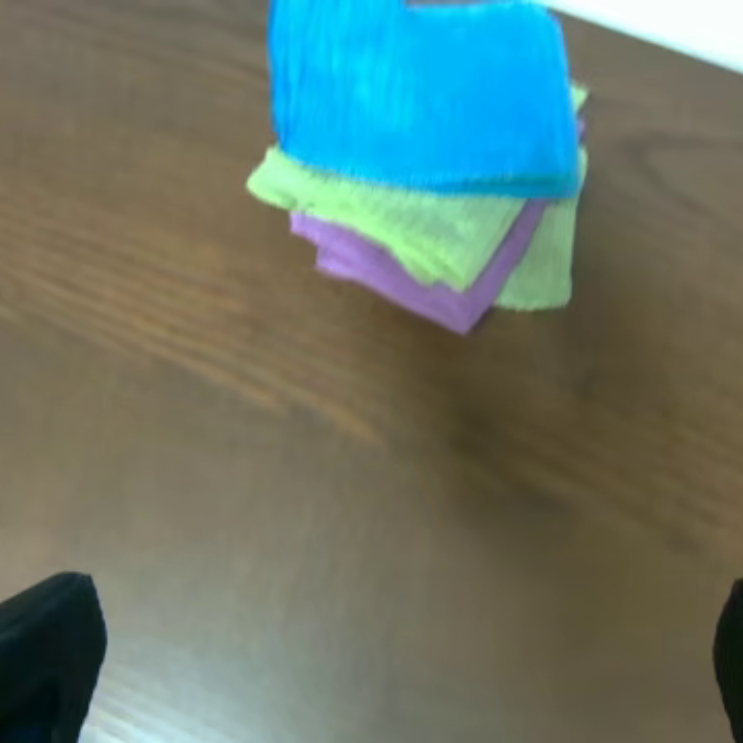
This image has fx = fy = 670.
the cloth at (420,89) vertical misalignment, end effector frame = Up by 51 millimetres.
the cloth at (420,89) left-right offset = Right by 8 millimetres.
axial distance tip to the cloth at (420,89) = 303 millimetres.
